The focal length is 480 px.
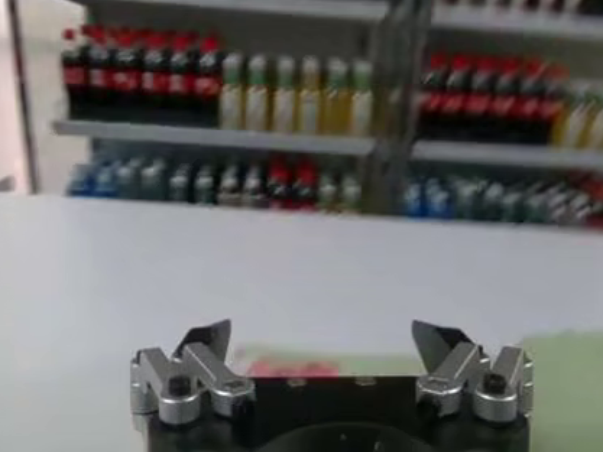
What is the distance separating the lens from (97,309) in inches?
13.99

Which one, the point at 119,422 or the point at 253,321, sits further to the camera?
the point at 253,321

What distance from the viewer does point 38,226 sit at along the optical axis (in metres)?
0.474

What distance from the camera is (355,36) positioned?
1530 mm

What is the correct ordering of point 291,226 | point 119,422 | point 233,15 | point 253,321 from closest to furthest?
point 119,422, point 253,321, point 291,226, point 233,15

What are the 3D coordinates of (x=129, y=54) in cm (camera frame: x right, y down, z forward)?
(-45.5, -45.4, 124.0)

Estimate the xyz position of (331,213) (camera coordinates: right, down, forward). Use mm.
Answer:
(89, -39, 1417)

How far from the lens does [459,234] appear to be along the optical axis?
1.806 ft

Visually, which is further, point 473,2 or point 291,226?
point 473,2

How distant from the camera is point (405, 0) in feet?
3.791

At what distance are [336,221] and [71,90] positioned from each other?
3.404 feet

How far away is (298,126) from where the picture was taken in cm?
133.4

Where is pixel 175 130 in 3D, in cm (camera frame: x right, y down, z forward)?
(-34.1, -25.8, 128.0)

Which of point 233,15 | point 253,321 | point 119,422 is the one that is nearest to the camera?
point 119,422

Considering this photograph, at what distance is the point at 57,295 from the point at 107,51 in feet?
3.480

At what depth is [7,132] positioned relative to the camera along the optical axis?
6.512 feet

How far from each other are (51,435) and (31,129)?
1168 mm

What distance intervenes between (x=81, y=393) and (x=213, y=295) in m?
0.131

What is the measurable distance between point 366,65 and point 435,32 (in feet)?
1.176

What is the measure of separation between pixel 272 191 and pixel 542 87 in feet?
2.675

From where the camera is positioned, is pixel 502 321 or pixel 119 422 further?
pixel 502 321

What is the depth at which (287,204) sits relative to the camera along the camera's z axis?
4.556 feet

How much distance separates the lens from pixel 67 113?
1.289m
